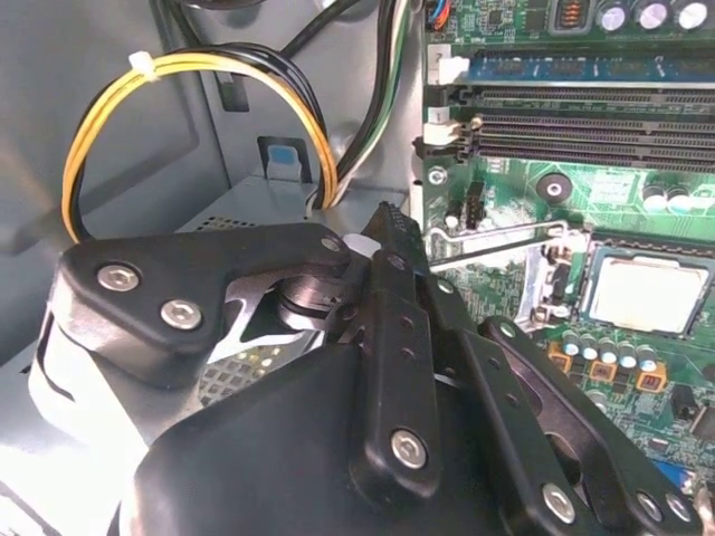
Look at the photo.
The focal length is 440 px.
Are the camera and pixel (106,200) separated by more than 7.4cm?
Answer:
yes
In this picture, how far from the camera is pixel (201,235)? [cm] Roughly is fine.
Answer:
Approximately 9cm.
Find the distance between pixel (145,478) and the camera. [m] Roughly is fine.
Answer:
Somewhere near 0.05m.
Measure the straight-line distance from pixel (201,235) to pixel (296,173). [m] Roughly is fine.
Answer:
Somewhere around 0.13m.
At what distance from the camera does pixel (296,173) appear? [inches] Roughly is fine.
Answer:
The camera is 9in from pixel (296,173).
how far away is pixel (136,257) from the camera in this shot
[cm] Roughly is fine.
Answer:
Maybe 8cm.
